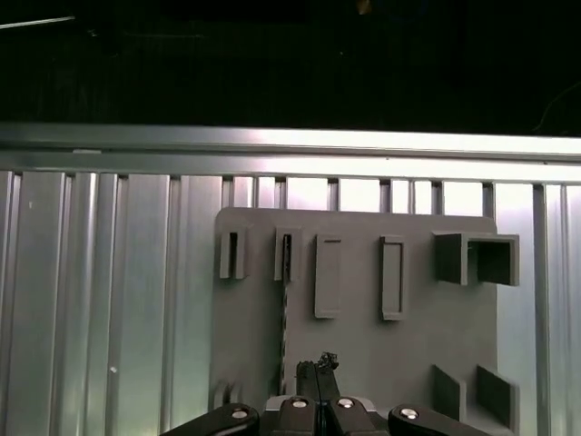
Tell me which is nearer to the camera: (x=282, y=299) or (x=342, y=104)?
(x=282, y=299)

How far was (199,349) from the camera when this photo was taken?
0.860 feet

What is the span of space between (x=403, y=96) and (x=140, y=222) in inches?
40.53

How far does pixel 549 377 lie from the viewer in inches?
10.49

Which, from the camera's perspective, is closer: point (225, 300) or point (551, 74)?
point (225, 300)

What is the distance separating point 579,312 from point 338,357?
18.8cm

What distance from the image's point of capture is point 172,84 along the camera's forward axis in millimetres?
1081

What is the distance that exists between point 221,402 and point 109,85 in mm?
1110

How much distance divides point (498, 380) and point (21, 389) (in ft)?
1.097

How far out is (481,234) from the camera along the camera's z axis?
0.748 feet

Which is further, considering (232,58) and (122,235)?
(232,58)

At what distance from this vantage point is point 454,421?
0.103m

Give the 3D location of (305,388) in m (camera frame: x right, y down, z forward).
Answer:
(0.006, 0.064, 0.139)

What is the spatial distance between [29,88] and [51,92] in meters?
0.066

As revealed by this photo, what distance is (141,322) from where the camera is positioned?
26.3 centimetres

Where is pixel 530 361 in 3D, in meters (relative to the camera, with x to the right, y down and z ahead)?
(0.181, 0.104, 0.267)

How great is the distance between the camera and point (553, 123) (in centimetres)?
111.7

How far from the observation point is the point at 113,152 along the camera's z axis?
0.888ft

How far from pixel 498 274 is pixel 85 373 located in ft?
0.987

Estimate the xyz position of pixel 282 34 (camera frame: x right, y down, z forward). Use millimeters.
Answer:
(-20, -583, 1104)

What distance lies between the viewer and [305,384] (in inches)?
5.60
